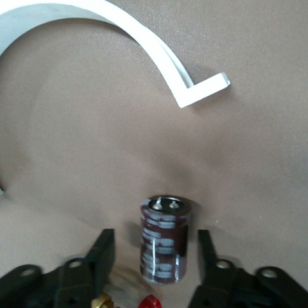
Hand frame: the dark brown capacitor seen at (x=163, y=239)'s up/down offset from the tool axis? Report lengths in cm.
=> Up by 1.7 centimeters.
what's the in-plane offset to the curved white strip seen at (x=69, y=11) from the tool tip's line
Report lengths in cm.
=> Left by 4.4 centimeters, up by 14.2 centimeters.
distance from camera to the dark brown capacitor seen at (x=163, y=239)? Report lengths in cm.
=> 14.1 centimeters.
